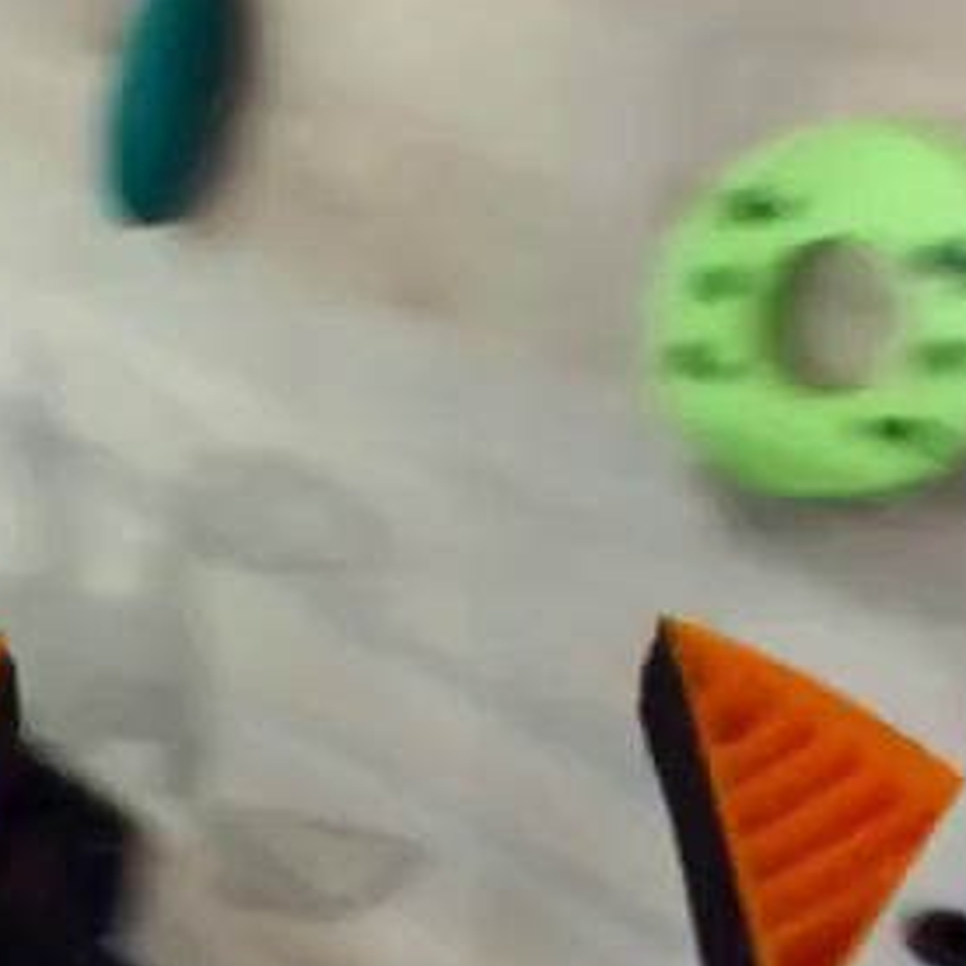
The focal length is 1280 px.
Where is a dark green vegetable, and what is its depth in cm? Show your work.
Position in the image: (176, 64)
Endpoints: (113, 92), (226, 117)
Size in pixels = √((226 − 113)² + (117 − 92)²) = 116 px
Physical size ≈ 3.8 cm
Depth = focal length × physical size ÷ size in pixels = 1280 × 3.8 ÷ 116 = 41.9 cm
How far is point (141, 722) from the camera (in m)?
0.531
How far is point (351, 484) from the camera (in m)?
0.431
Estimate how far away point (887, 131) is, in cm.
28.6
